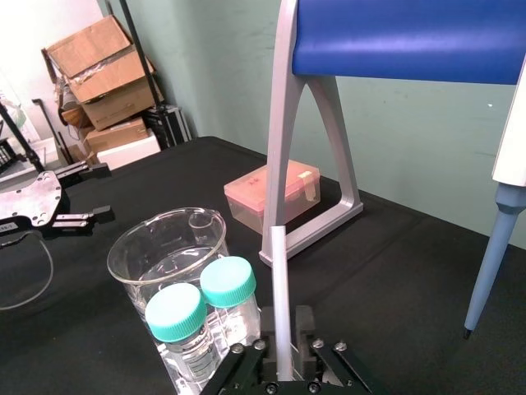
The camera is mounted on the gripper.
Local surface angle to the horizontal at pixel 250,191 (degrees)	3
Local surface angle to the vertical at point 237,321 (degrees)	1
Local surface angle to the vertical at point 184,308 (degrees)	89
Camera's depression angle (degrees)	30
